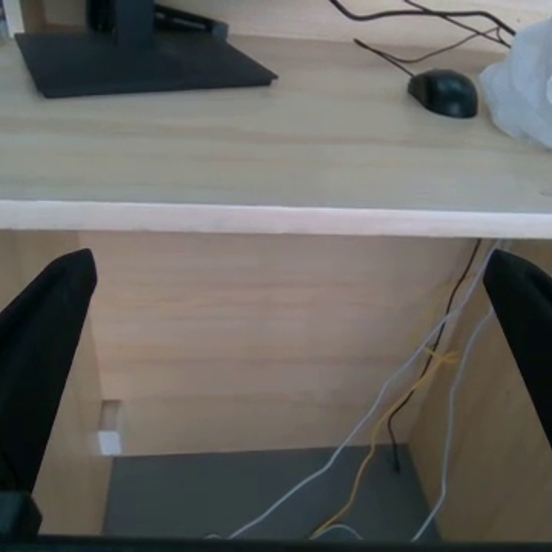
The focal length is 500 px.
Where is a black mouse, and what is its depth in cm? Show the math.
Pixel: (443, 89)
Edges: (408, 93), (476, 93)
Apparent size = 476 − 408 = 68 px
Real size ≈ 6.5 cm
Distance from the camera = focal length × real size ÷ apparent size = 500 × 6.5 ÷ 68 = 47.8 cm
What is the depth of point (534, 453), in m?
0.829
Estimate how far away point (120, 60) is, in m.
0.486
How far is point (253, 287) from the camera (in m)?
0.919
